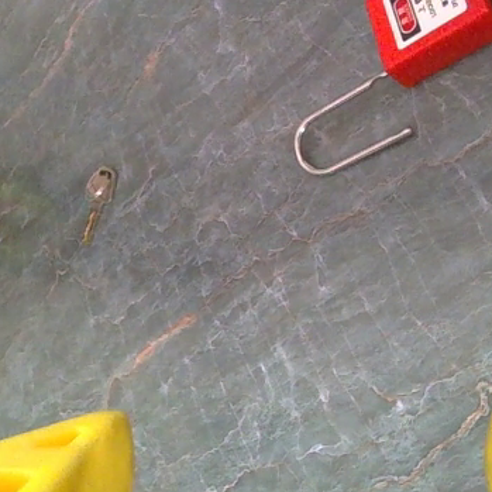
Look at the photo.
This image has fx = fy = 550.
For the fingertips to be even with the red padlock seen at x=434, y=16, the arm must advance sixteen centimetres.
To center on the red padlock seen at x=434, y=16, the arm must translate right.
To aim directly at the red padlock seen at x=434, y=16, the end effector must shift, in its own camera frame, up.
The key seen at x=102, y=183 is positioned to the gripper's left.
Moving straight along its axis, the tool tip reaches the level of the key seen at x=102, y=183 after twenty-six centimetres.
